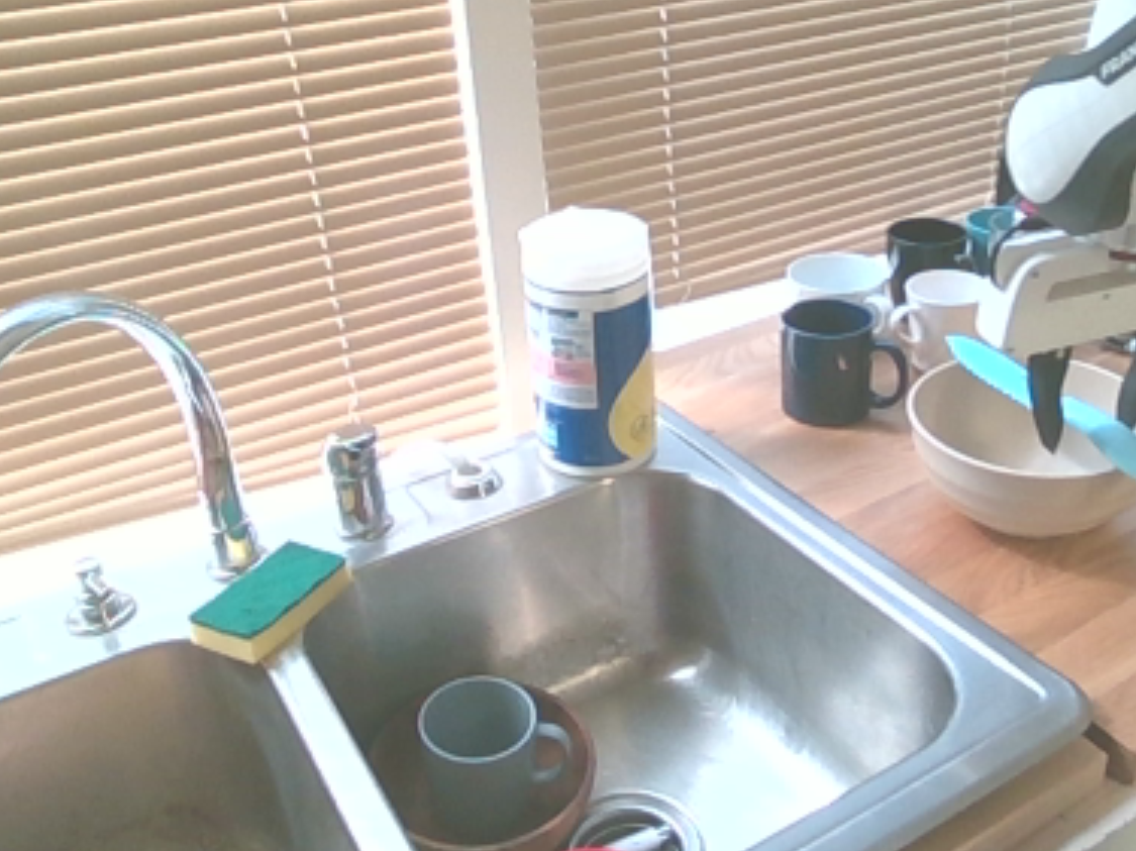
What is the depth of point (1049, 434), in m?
0.862
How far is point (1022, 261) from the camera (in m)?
0.778
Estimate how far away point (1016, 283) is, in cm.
78.0
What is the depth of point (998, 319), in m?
0.794
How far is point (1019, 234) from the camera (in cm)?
77.8
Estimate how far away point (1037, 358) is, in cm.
82.8
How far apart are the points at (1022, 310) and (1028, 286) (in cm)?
1.8
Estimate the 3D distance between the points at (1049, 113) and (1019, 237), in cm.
15.2
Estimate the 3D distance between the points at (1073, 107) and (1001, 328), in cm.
20.5
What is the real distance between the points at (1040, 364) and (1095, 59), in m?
0.277
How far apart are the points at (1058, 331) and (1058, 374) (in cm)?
4.2
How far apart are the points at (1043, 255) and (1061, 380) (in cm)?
11.0
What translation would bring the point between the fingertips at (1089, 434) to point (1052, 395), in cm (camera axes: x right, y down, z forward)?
-4.3, -3.2, -4.5
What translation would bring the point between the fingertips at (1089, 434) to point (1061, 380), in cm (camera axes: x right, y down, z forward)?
-3.8, -4.3, -4.9
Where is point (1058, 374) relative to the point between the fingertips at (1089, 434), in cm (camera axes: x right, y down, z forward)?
-4.1, -4.8, -5.3
